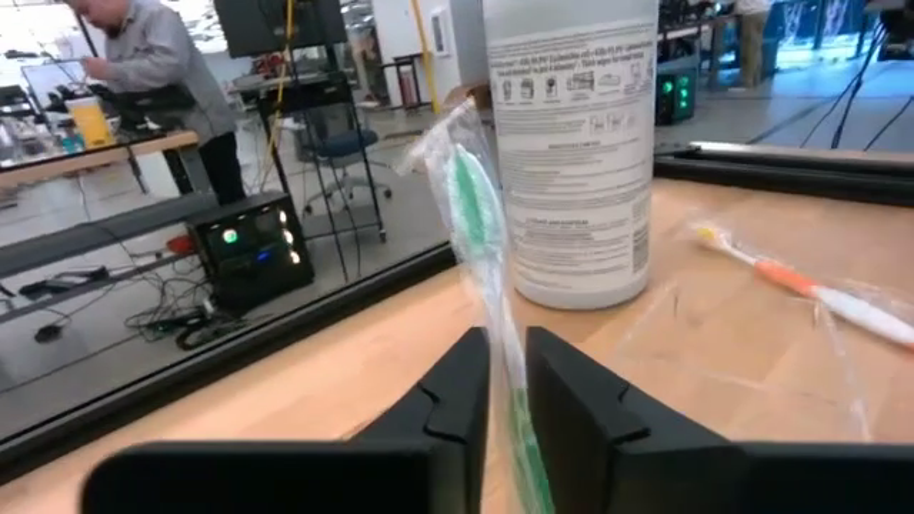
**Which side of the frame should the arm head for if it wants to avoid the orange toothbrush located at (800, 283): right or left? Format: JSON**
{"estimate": "left"}

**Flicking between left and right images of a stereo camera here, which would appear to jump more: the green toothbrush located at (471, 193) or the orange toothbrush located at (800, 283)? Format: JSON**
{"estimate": "the green toothbrush"}

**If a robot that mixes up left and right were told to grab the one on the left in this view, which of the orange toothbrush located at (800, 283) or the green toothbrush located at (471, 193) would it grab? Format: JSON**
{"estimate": "the orange toothbrush"}

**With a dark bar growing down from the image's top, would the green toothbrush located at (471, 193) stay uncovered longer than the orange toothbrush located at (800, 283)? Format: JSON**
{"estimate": "no"}

